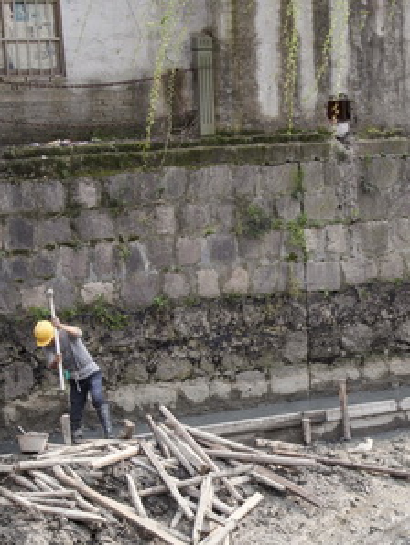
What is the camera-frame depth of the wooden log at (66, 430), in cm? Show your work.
Edge pixels: (64, 413), (67, 444)
Actual span across the view ≈ 33.1 cm
Span in the image = √((67 - 64)² + (444 - 413)²) = 31 px
Focal length ≈ 1000 px
Depth = focal length × actual span / span in the image = 1000 × 33.1 / 31 = 1067.7 cm
